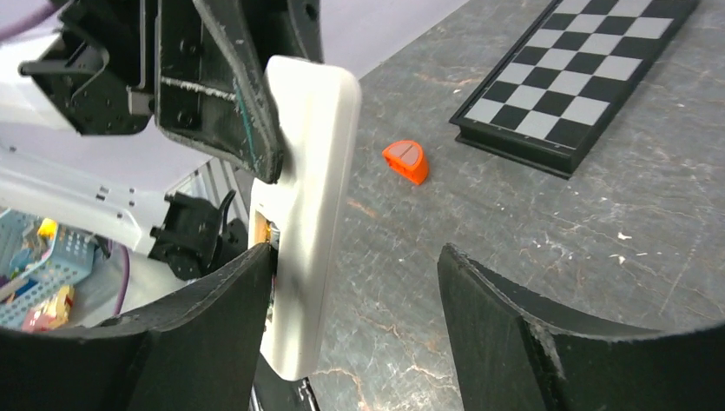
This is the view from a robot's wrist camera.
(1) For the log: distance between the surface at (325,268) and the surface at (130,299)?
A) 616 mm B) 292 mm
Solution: A
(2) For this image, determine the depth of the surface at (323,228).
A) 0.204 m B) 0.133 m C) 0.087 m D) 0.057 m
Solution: B
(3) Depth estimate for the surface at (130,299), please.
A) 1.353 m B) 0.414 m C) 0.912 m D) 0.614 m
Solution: D
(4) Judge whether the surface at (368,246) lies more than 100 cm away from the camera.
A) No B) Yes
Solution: A
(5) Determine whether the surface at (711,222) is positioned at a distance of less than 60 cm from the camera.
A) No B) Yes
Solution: B
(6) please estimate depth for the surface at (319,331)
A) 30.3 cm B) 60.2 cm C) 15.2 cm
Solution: C
